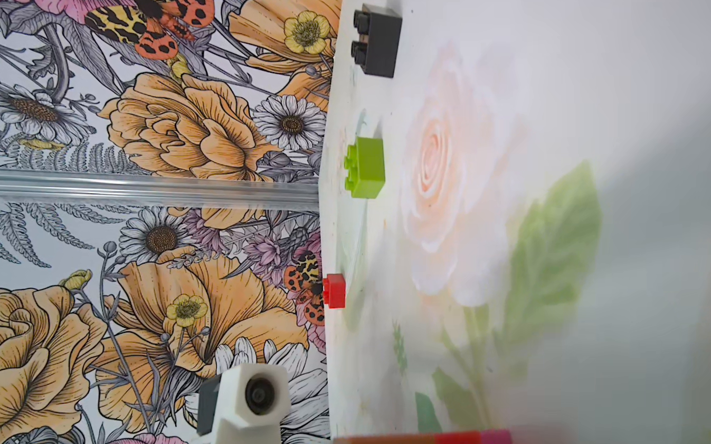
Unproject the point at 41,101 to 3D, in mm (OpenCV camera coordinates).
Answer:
(-425, -150, 570)

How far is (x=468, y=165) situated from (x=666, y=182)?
0.079m

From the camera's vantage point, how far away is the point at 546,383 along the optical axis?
0.090 meters

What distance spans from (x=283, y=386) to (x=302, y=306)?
50.6 centimetres

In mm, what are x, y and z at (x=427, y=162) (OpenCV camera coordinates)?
(37, -28, 181)

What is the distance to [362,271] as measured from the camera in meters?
0.334

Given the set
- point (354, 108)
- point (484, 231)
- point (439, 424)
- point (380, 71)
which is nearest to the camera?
point (484, 231)

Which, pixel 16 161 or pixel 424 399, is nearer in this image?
pixel 424 399

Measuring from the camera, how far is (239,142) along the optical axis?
0.665m

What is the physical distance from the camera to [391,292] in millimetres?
242

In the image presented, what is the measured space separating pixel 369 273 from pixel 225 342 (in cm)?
46.7

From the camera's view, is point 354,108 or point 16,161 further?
point 16,161

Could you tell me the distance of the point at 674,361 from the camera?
0.187ft

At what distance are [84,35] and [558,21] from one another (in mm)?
562

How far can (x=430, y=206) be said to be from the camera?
175mm

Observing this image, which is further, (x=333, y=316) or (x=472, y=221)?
(x=333, y=316)

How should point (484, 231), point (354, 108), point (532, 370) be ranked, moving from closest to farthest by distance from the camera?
point (532, 370), point (484, 231), point (354, 108)

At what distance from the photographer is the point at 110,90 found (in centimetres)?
56.2

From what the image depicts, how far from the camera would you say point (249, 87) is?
1.858ft

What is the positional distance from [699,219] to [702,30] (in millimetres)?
30

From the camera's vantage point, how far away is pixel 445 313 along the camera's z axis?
0.509ft

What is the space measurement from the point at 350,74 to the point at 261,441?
32.6 centimetres

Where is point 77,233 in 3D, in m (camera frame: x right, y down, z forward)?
(-0.479, 0.025, 0.690)
